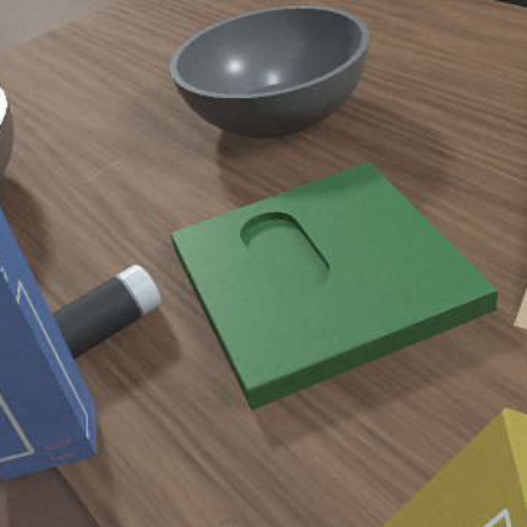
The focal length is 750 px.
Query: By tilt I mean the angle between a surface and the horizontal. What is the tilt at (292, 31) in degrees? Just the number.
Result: 70
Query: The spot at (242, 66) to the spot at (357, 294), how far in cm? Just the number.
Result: 17
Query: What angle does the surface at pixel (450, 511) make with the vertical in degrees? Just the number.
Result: 32
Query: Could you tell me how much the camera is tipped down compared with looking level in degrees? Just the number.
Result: 40
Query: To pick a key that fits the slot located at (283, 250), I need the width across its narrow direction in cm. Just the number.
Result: 2
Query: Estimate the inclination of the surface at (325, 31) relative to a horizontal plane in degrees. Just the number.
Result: 72
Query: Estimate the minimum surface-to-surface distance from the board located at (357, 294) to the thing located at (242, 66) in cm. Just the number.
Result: 3
